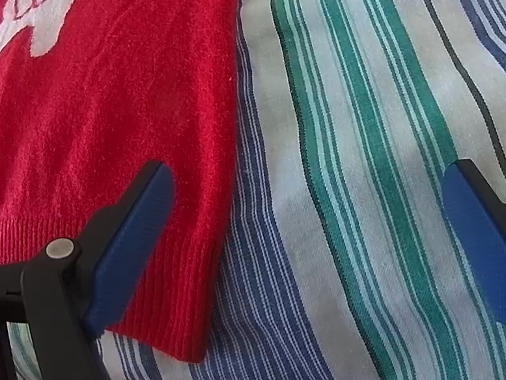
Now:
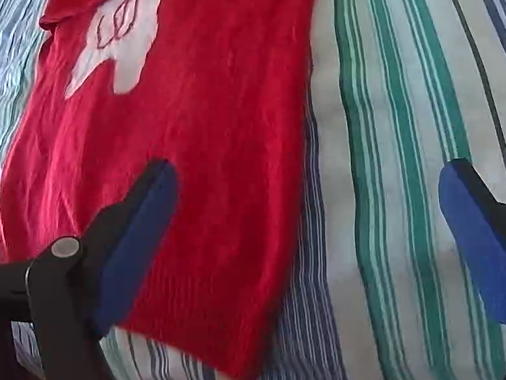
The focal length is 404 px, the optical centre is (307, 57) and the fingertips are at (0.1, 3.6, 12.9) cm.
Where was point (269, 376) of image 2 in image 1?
[219, 348]
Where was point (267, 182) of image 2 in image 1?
[198, 115]
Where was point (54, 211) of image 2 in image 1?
out of view
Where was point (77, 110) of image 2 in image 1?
out of view
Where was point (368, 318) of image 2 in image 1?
[329, 254]
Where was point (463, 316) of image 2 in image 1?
[440, 233]
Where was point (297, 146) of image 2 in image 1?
[229, 73]
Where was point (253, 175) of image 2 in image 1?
[182, 107]
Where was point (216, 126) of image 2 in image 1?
[140, 64]
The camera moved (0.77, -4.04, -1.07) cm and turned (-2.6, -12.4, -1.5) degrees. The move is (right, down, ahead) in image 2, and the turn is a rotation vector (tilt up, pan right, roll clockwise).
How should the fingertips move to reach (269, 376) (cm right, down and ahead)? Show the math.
Match in image 1: (219, 348)
Lens distortion: too large to triangulate
Estimated depth ≈ 12.9 cm
Right of the camera ≈ -1.6 cm
Down from the camera ≈ 13.3 cm
From the fingertips = (right, down, depth) − fingertips = (-1.6, 13.3, 12.9) − (0.1, 3.6, 12.9) = (-1.7, 9.7, 0.0) cm
Is that point where the fingertips would close? no
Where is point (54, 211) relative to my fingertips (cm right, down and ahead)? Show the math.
Match in image 1: out of view, so can't triangulate
Estimated depth ≈ 22.9 cm
Right of the camera ≈ -17.9 cm
Down from the camera ≈ 10.9 cm
From the fingertips = (right, down, depth) − fingertips = (-17.9, 10.9, 22.9) − (0.1, 3.6, 12.9) = (-18.0, 7.3, 10.0) cm
Is that point where the fingertips would close? no
